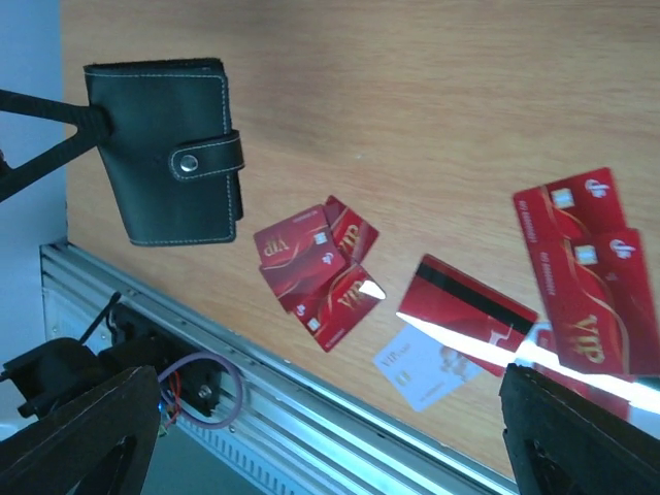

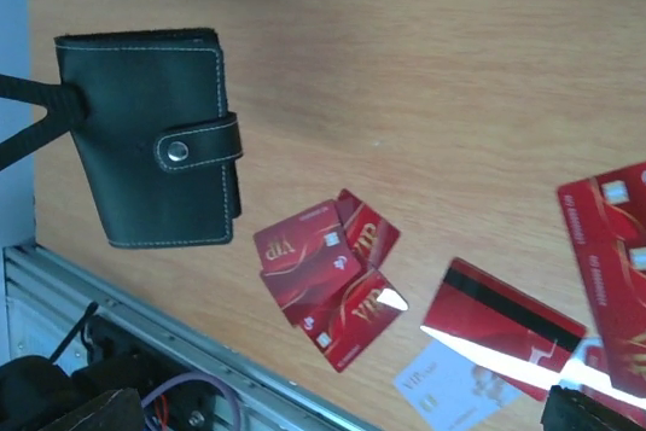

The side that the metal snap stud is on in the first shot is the left.
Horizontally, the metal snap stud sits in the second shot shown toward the left.
